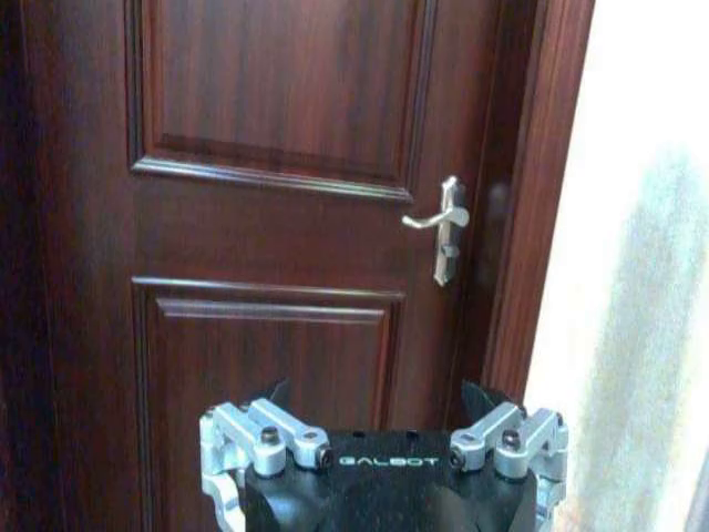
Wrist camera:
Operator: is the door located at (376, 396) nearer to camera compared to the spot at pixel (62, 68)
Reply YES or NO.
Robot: NO
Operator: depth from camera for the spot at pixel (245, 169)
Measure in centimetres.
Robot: 57.7
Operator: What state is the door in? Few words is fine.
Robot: Shut, or nearly so
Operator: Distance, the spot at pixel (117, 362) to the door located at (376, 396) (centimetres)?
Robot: 45.3
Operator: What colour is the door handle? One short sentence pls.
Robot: The door handle is silver.
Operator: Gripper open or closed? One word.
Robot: Open
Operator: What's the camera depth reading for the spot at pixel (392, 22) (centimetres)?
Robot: 58.1
